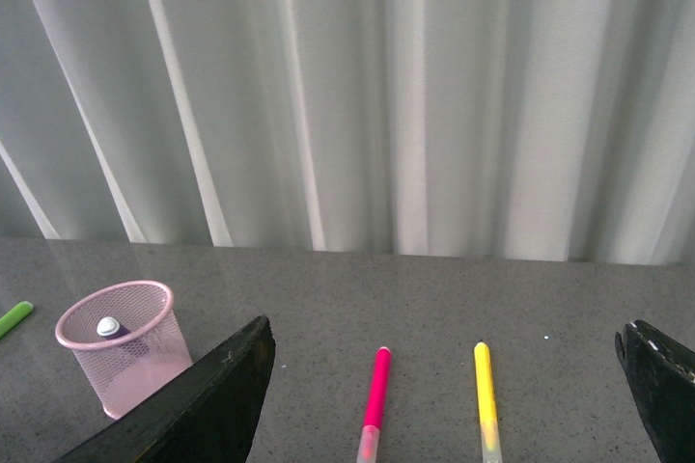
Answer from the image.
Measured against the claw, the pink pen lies left.
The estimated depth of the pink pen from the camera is 34.5 cm.
